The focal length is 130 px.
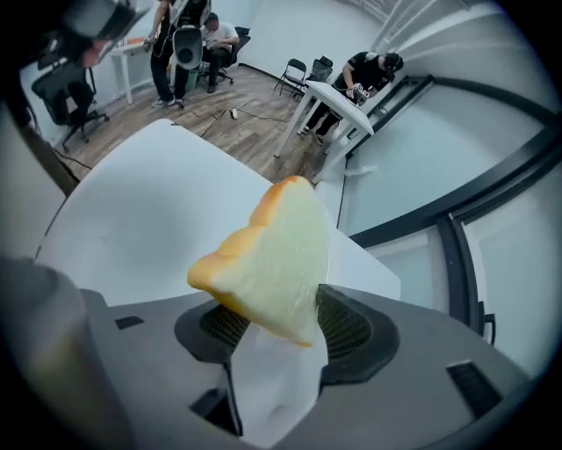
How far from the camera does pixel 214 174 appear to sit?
16.4 cm

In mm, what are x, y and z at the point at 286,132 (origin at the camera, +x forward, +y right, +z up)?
(1058, 36, 810)

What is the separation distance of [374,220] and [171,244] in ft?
3.59

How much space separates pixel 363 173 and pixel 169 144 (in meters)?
1.60

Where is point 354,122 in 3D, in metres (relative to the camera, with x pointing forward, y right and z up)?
(0.736, 0.502, 0.702)

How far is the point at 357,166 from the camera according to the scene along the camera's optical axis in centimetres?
146.4

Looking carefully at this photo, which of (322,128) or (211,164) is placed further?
(322,128)

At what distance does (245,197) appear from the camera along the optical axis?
0.17 metres

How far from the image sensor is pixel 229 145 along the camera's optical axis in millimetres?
1166

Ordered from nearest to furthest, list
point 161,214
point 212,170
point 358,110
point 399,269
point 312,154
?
1. point 161,214
2. point 212,170
3. point 399,269
4. point 358,110
5. point 312,154

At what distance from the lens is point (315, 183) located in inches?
54.28

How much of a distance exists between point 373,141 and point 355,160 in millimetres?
348

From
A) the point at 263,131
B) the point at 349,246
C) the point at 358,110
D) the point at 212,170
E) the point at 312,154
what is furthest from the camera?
the point at 312,154

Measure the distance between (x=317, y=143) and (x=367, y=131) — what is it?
3.893 feet

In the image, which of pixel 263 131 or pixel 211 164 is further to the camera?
pixel 263 131

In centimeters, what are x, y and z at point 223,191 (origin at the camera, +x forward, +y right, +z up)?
(16.0, -7.6, 4.1)

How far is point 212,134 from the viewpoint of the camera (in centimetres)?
113.0

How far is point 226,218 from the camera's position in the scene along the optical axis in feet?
0.49

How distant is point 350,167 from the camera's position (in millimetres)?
1623

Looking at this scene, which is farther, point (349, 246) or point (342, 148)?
point (342, 148)

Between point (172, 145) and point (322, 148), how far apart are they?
2.07m

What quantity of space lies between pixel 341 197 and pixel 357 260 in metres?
1.36

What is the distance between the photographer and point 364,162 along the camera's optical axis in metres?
1.35
